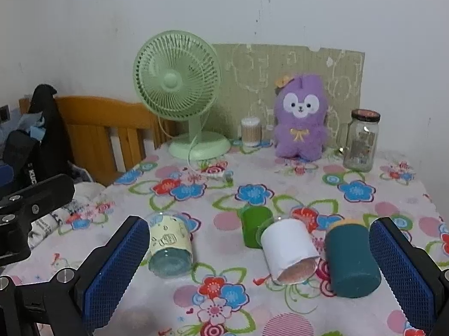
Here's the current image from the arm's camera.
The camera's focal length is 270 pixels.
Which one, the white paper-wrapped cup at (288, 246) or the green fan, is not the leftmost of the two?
the white paper-wrapped cup
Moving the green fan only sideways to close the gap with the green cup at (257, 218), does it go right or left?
right
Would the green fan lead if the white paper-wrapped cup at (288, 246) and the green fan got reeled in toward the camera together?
no
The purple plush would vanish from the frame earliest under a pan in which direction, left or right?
left
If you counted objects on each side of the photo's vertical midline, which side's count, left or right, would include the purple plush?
right
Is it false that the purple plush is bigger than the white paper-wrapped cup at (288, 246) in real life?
no
